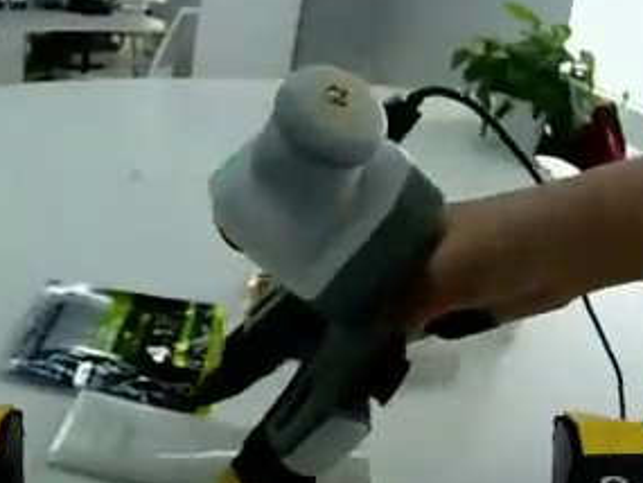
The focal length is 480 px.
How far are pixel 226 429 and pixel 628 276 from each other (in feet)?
0.790

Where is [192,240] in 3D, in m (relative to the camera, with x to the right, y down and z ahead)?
(-0.133, 0.000, 0.484)

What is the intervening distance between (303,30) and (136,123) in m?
3.476

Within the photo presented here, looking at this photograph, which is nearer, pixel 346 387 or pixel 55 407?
pixel 346 387

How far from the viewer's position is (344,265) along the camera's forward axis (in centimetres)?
16.1

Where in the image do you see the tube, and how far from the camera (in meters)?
[122,445], 0.256 meters

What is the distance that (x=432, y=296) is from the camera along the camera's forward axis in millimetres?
176

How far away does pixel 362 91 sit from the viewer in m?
0.152

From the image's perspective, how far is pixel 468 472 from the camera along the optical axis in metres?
0.288

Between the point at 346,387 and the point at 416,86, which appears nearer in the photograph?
the point at 346,387

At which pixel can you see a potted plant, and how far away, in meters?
[538,80], 0.953 meters

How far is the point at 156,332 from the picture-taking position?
349 mm

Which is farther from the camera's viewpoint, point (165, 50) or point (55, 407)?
point (165, 50)

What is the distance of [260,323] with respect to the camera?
240mm

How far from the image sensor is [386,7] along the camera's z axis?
3140mm

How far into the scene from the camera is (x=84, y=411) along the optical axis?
0.269 m

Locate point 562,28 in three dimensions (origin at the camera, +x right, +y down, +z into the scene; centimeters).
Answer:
(63.2, -53.0, 102.7)

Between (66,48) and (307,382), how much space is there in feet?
11.423

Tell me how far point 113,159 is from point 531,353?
0.581 m

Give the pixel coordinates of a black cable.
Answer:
(601, 328)
